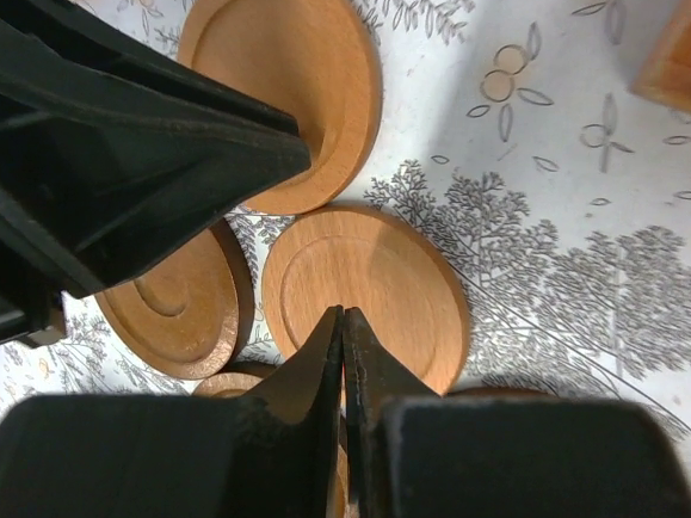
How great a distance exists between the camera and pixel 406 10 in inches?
5.69

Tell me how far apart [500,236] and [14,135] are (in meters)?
0.14

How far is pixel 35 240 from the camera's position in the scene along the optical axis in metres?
0.11

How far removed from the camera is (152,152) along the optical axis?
4.93 inches

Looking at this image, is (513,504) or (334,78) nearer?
(513,504)

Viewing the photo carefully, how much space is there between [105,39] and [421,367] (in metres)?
0.14

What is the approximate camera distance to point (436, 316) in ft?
0.54

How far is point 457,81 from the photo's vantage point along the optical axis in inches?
5.69

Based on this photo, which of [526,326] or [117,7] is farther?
[117,7]

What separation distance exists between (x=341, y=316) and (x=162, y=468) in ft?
0.32

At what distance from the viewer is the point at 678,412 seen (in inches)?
5.71

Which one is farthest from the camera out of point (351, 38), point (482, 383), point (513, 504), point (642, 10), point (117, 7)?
point (117, 7)

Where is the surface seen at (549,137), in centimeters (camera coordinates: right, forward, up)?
(6.0, 13.7, 3.6)

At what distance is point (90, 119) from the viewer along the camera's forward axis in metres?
0.10

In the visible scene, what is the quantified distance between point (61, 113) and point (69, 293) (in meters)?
0.06

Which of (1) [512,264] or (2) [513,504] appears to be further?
(1) [512,264]

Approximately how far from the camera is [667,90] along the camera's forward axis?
0.08 m

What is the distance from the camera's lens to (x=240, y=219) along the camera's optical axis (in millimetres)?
206

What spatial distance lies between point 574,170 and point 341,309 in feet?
0.26

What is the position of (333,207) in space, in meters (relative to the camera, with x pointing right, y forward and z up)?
(-0.005, 0.177, 0.020)

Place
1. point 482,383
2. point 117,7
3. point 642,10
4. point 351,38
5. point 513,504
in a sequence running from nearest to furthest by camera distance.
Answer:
point 513,504
point 642,10
point 351,38
point 482,383
point 117,7

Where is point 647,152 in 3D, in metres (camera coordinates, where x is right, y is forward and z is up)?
(0.083, 0.127, 0.029)

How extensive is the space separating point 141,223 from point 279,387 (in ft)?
0.29
